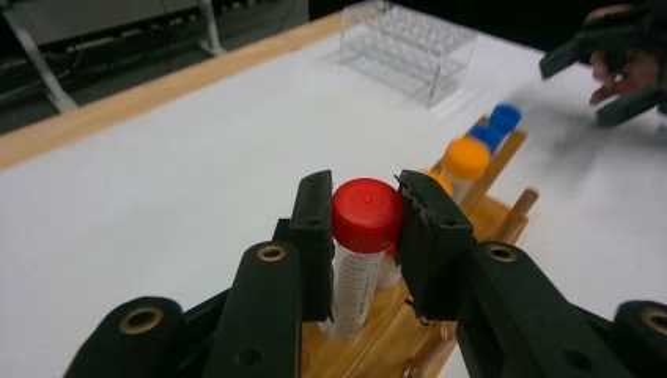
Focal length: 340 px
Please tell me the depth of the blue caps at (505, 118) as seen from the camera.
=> 198 mm
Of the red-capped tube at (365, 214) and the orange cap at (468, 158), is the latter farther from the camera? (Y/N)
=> Y
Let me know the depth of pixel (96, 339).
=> 52 mm
